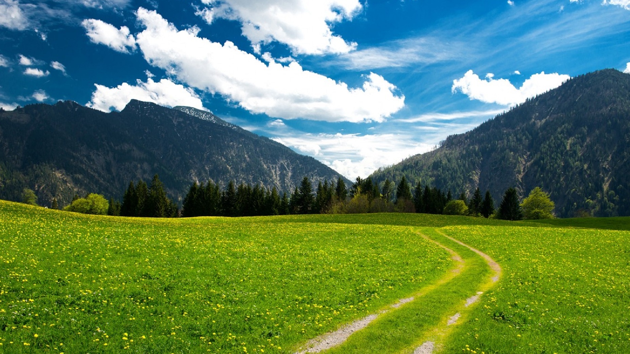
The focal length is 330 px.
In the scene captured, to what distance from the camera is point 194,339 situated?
44.7 feet

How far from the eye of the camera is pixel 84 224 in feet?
131

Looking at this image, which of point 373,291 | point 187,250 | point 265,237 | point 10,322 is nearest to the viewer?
point 10,322

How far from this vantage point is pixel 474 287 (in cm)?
2418

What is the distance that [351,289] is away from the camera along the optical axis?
22.2 metres

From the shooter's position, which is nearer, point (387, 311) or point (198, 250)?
point (387, 311)

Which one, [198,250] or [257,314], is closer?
[257,314]

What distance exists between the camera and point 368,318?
1748 cm

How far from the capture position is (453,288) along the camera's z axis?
2350 cm

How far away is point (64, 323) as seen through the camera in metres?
13.4

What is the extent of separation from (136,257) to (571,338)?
26.8m

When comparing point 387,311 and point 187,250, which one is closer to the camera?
point 387,311

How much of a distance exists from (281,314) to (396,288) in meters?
9.54

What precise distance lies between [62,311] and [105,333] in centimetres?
295

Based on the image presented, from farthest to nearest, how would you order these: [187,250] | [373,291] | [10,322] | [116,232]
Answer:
[116,232], [187,250], [373,291], [10,322]

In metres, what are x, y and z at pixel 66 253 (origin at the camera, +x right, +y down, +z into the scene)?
(-17.10, 5.30, 22.60)

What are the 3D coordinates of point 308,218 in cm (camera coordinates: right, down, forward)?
(-138, 957, 7417)

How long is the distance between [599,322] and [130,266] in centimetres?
2760

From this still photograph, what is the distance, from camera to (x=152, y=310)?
16.0 metres

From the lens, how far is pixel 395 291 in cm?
2245

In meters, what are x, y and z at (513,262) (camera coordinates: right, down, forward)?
(19.93, 8.62, 32.96)

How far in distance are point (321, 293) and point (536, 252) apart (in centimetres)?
3099

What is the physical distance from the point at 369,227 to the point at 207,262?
117ft
